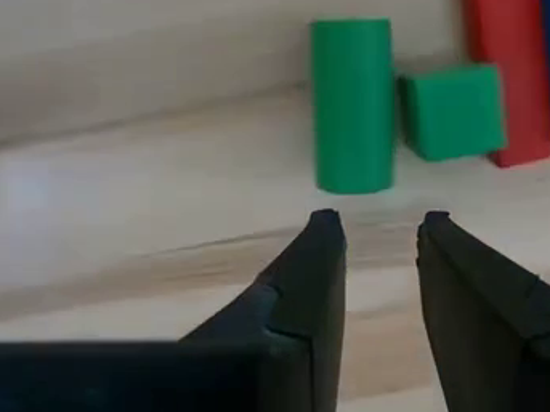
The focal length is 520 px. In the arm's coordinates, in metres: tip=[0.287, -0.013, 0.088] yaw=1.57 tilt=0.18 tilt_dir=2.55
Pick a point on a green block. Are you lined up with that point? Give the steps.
Green block: pixel (351, 105)
Spot straight below the gripper: (344, 158)
Offset right in the picture ≈ 0.003 m
Offset up in the picture ≈ 0.018 m
Picture right, in the arm's axes = (cos(yaw), sin(yaw)) = (cos(1.57), sin(1.57)) = (0.001, 1.000)
Picture up, in the arm's axes = (-sin(yaw), cos(yaw)) = (-1.000, 0.001)
Move = offset right × picture right + offset up × picture up = 0.003 × (0.001, 1.000) + 0.018 × (-1.000, 0.001) = (-0.018, 0.003) m
Target = tip + move = (0.287, -0.013) + (-0.018, 0.003) = (0.269, -0.010) m
Length of the move = √((-0.018)² + 0.003²) = 0.018 m
Lined up (within 0.02 m)? 0.018 < 0.02, so yes
